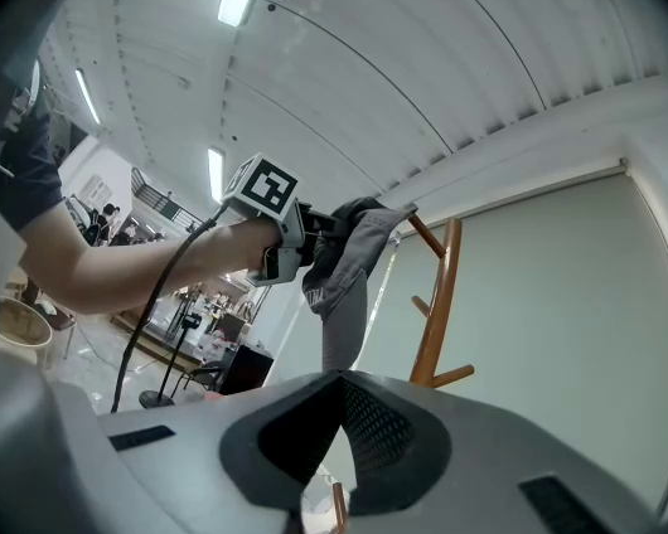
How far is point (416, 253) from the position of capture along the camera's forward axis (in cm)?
140.8

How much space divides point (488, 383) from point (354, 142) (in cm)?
182.5

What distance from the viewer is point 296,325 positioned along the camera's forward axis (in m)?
2.62

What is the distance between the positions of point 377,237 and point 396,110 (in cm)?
139.4

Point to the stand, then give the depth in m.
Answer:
(434, 304), 0.280 m

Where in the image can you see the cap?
(345, 267)

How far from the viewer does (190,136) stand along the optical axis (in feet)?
6.36

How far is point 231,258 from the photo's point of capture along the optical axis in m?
0.22

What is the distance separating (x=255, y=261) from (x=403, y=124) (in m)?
1.49

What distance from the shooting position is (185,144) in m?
2.10

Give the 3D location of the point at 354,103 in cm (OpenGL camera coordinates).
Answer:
(13.9, 118.7, -115.8)

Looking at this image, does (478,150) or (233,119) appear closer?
(478,150)

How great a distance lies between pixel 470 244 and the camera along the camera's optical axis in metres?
1.03

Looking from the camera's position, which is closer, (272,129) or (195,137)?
(272,129)

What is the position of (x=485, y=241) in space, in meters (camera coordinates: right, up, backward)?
(0.895, 0.168, -0.945)

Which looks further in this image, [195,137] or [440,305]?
[195,137]

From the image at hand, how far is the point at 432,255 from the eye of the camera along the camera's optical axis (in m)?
1.26

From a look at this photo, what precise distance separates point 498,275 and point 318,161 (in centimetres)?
176.8

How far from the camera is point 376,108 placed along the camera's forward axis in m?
1.13
